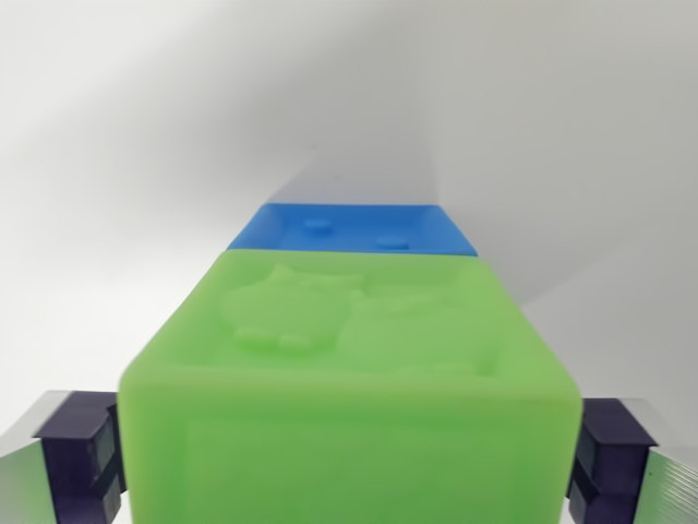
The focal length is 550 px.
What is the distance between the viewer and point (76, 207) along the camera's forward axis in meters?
0.16

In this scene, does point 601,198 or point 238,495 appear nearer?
point 238,495

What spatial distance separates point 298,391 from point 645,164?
13.4 cm

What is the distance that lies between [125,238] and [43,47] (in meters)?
0.06

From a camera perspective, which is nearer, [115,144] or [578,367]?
[115,144]

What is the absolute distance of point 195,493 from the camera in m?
0.07

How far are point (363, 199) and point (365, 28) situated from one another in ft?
0.15

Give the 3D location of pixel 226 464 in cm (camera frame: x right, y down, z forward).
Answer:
(-1.6, 2.5, 6.9)

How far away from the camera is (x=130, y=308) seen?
0.17m

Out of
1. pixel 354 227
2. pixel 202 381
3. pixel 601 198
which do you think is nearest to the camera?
pixel 202 381

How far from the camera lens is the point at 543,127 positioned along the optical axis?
154mm

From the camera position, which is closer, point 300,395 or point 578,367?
point 300,395

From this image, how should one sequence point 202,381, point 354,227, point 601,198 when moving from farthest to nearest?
point 601,198 > point 354,227 > point 202,381

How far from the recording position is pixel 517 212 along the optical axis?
161 mm

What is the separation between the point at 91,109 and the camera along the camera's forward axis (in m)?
0.15

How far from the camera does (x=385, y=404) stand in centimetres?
6.6

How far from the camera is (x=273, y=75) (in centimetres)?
15.0

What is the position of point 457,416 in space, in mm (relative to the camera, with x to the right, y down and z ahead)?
(12, 18, 67)

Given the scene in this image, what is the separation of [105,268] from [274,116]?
0.07 meters

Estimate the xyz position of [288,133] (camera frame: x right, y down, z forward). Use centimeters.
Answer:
(-1.9, -3.6, 15.5)

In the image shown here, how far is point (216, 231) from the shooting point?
0.16 meters

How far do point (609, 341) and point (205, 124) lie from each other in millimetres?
137

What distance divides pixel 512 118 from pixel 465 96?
0.01 m
